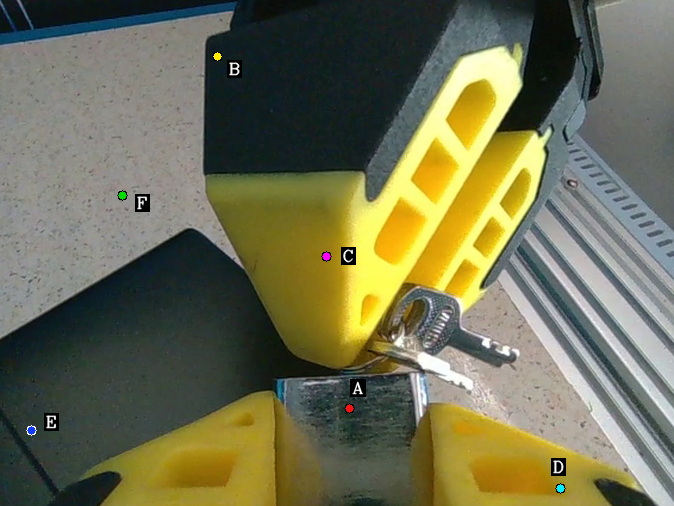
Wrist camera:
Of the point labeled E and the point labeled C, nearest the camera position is the point labeled C.
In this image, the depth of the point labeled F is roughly 39.5 cm.
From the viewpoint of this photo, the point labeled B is 8.6 cm away.
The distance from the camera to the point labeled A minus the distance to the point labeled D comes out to 2.5 cm.
